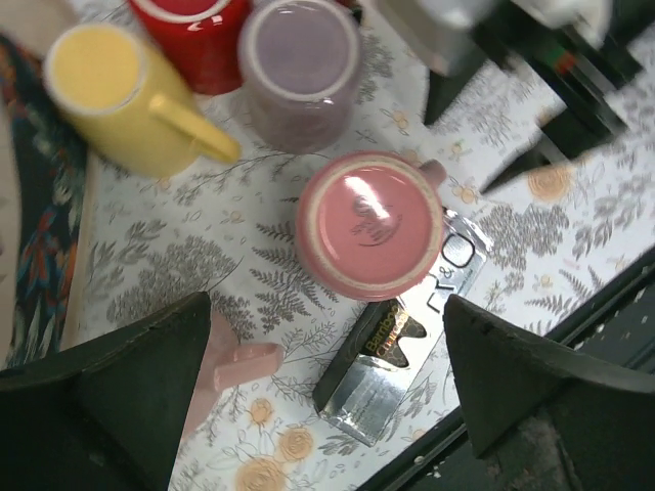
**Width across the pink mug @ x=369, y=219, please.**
About 8.1 centimeters across.

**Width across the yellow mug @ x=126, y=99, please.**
About 7.3 centimeters across.

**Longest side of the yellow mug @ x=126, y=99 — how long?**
That's around 11.6 centimeters.

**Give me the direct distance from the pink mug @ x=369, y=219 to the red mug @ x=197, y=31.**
The distance is about 16.5 centimeters.

